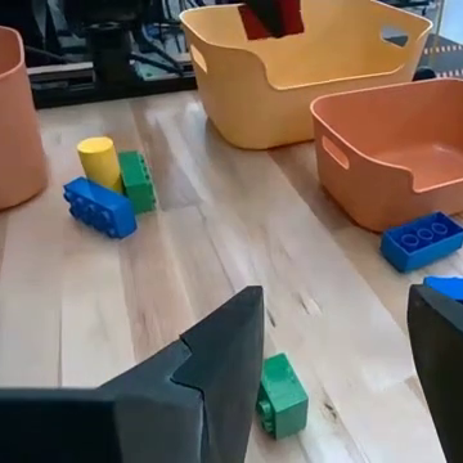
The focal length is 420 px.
If I tell someone standing where the camera is to look left of the green block at x=282, y=391 to find the blue block at x=423, y=241, is that correct advice?
=> No
Suppose the blue block at x=423, y=241 is pushed on its left side, camera view. Does it slide toward the green block at x=282, y=391?
=> No
If a horizontal line sweeps up the photo from its bottom edge, which would it touch first, the green block at x=282, y=391 or the blue block at x=423, y=241?
=> The green block
A curtain is raised over the photo from its bottom edge. Which of the blue block at x=423, y=241 or the green block at x=282, y=391 gets covered first?
=> The green block
